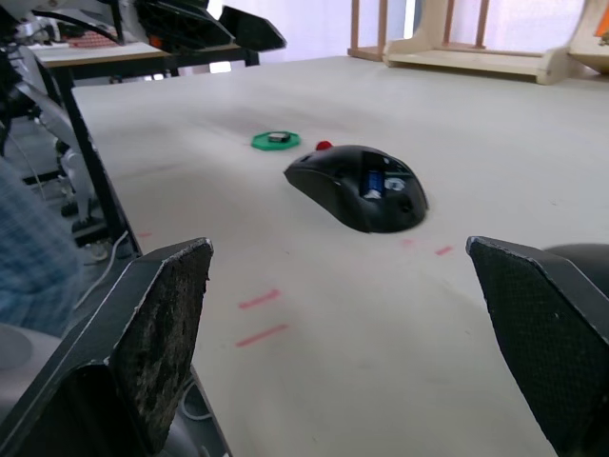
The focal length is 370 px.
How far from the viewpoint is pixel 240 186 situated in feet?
0.94

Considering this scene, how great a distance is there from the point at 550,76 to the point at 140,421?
2.350 ft

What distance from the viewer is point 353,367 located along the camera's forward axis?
0.454ft

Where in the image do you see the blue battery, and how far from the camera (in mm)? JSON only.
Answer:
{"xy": [374, 184], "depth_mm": 222}

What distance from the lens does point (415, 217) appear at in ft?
0.74

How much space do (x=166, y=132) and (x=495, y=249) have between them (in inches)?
15.88

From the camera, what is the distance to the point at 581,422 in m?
0.06

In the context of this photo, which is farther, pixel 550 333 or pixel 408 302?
pixel 408 302

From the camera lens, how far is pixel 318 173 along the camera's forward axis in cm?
23.7

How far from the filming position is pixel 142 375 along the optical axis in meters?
0.06

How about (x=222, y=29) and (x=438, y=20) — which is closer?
(x=222, y=29)

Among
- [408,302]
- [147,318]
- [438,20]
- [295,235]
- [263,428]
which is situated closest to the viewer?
[147,318]

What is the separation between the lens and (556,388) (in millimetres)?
68

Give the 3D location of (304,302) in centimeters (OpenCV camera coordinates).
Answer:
(0.0, 3.6, 17.1)

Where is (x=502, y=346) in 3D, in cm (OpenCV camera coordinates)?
(4.6, 2.8, 8.6)

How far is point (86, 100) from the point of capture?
0.61 meters

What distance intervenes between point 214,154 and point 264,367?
0.823 feet

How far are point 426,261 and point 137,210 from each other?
0.19m
